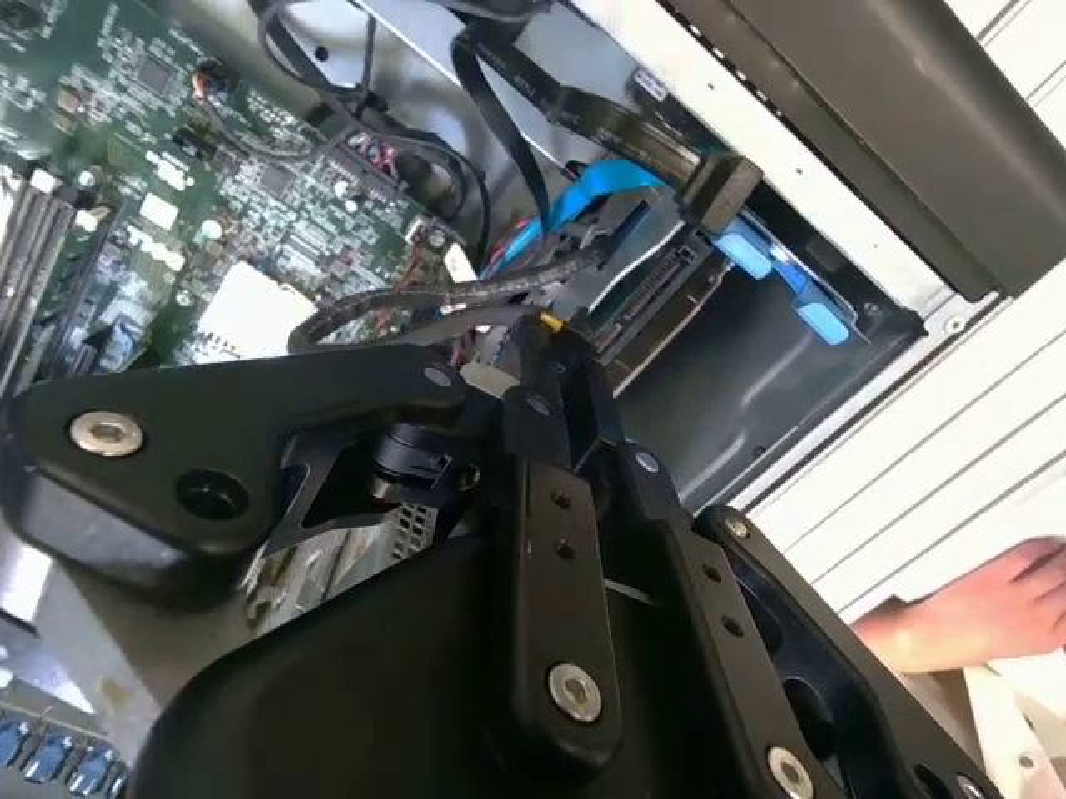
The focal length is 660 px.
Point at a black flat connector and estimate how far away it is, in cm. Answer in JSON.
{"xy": [717, 182], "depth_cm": 12.0}
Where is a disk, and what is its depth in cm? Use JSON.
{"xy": [658, 288], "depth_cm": 18.3}
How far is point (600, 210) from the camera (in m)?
0.207
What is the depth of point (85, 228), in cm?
28.2
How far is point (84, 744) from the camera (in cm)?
31.9
